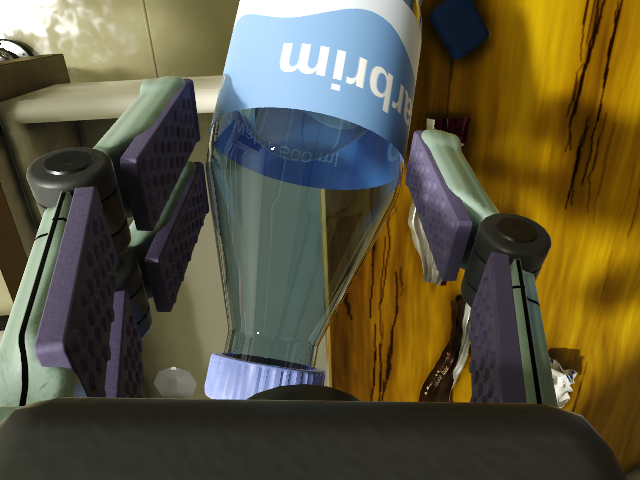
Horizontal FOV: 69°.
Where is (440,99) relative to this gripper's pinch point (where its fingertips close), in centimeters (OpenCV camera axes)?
(6.9, -5.8, 11.8)

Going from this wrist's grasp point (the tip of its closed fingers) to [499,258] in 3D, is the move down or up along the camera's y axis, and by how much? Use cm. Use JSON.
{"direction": "down", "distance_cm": 2.1}

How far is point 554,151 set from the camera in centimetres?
27.0

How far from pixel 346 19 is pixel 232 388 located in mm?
106

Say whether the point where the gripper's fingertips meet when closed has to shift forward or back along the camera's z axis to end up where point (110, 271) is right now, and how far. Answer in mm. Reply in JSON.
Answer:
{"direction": "back", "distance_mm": 48}

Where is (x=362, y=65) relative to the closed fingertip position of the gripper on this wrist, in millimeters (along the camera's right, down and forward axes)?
(16, -32, -2)

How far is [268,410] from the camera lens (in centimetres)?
2.3

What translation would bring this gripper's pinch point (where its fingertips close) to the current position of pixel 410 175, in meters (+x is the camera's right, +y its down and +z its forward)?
(0.032, -0.003, 0.010)

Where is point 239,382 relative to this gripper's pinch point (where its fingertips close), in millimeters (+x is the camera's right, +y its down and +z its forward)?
(-18, 55, -7)

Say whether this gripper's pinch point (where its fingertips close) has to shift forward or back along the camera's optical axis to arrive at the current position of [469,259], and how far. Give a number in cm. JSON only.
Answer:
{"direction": "back", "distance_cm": 2.5}

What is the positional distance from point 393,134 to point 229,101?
0.05 metres

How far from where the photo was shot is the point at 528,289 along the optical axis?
91mm

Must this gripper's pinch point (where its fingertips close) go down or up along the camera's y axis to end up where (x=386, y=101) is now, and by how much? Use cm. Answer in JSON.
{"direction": "up", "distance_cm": 2.3}

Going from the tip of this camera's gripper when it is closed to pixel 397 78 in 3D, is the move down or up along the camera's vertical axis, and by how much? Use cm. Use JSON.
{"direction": "up", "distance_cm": 3.1}

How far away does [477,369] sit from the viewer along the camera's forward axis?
8.7 cm

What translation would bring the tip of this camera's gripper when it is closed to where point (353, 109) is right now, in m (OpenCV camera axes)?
(0.013, -0.019, -0.005)

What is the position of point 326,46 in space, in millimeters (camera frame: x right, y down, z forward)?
(2, -53, 128)

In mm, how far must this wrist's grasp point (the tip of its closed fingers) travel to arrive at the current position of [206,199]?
38

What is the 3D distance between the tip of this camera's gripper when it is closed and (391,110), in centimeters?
3.2
